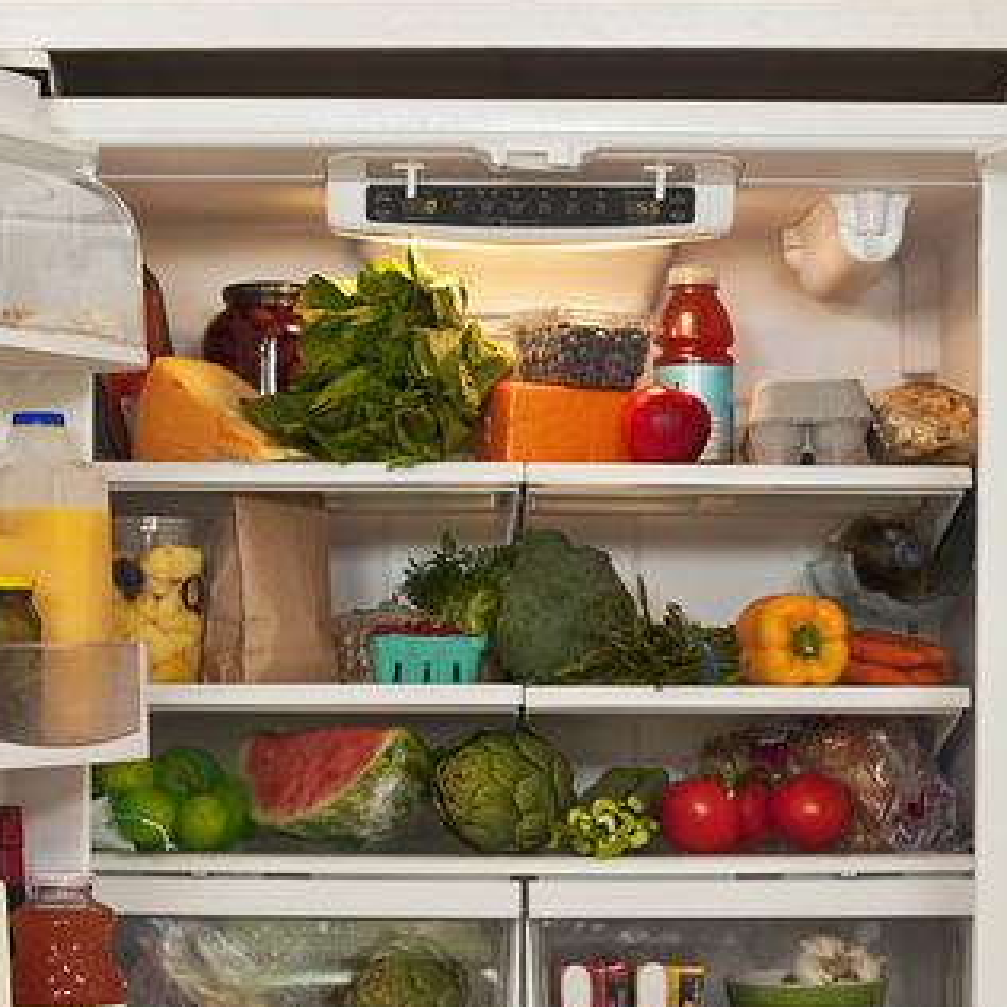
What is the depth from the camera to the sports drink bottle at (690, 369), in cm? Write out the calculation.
Opposite edges: (699, 265), (702, 459)
Physical size across the view ≈ 18.8 cm
Size in pixels = √((702 - 699)² + (459 - 265)²) = 194 px
Focal length ≈ 2430 px
Depth = focal length · physical size / size in pixels = 2430 · 18.8 / 194 = 235.5 cm
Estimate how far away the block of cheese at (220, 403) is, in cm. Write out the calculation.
Opposite edges: (133, 450), (294, 450)
Physical size across the view ≈ 15.1 cm
Size in pixels = 294 - 133 = 161 px
Depth = focal length · physical size / size in pixels = 2430 · 15.1 / 161 = 227.9 cm
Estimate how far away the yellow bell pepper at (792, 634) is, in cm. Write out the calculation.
Opposite edges: (735, 639), (850, 639)
Physical size across the view ≈ 10.9 cm
Size in pixels = 850 - 735 = 115 px
Depth = focal length · physical size / size in pixels = 2430 · 10.9 / 115 = 230.3 cm
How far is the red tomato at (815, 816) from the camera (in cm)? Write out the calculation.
Opposite edges: (768, 812), (852, 812)
Physical size across the view ≈ 8.0 cm
Size in pixels = 852 - 768 = 84 px
Depth = focal length · physical size / size in pixels = 2430 · 8.0 / 84 = 231.4 cm
